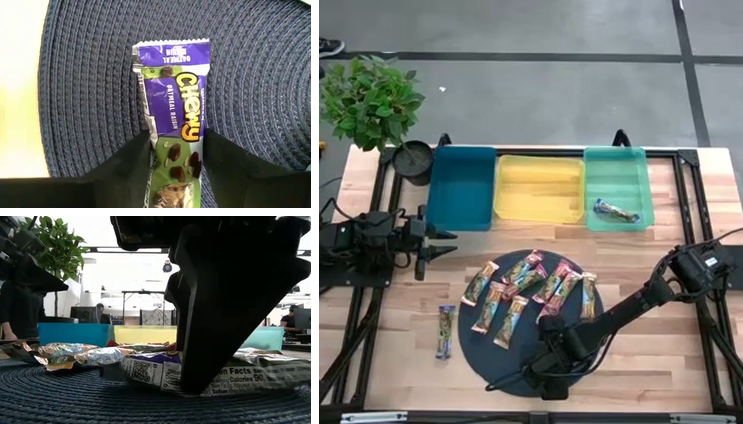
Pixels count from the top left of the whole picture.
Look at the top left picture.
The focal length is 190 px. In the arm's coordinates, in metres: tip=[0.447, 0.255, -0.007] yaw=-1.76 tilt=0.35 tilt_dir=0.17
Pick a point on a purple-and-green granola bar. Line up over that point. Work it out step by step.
Purple-and-green granola bar: at (174, 125)
Going straight down, the gripper lands at: (175, 136)
Gap right in the picture ~ 0.000 m
Gap up in the picture ~ 0.009 m
Picture right, in the arm's axes = (cos(yaw), sin(yaw)) = (cos(-1.76), sin(-1.76)) = (-0.188, -0.982)
Picture up, in the arm's axes = (-sin(yaw), cos(yaw)) = (0.982, -0.188)
Move = gap right * picture right + gap up * picture up = 0.000 * (-0.188, -0.982) + 0.009 * (0.982, -0.188) = (0.009, -0.002) m
Goal = tip + move = (0.447, 0.255) + (0.009, -0.002) = (0.456, 0.253) m
Distance to move = sqrt(0.009**2 + (-0.002)**2) = 0.009 m
Lined up to begin with (within 0.02 m)? 0.009 < 0.02, so yes
